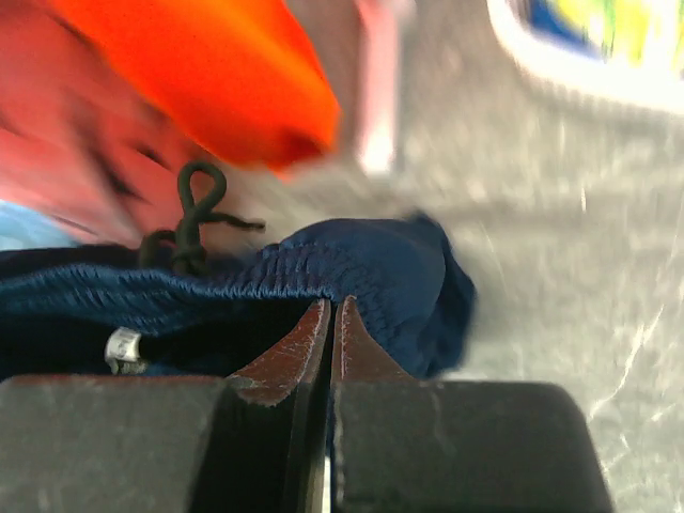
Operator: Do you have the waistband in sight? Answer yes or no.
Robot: yes
